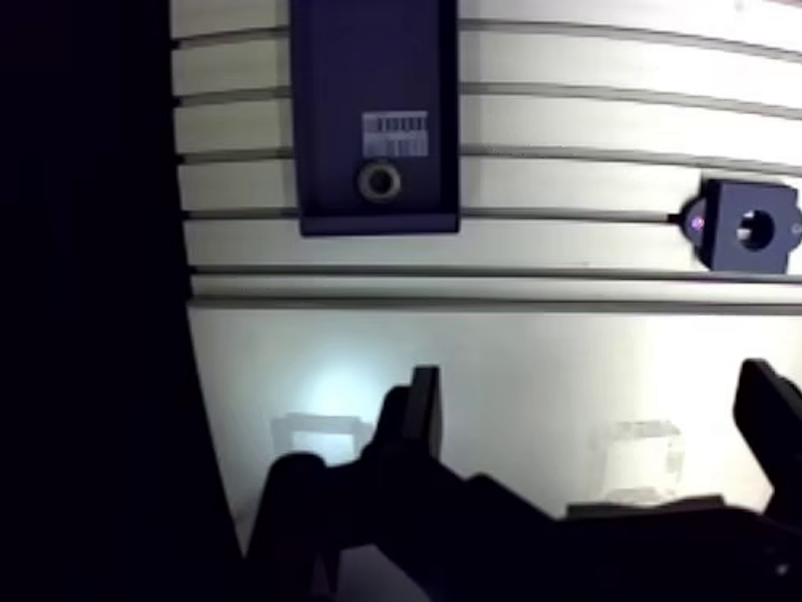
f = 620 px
depth of the barcode label ... 18.0 inches.
the bearing distance from lens ... 18.4 inches.
measured depth of the table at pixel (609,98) ... 18.1 inches.
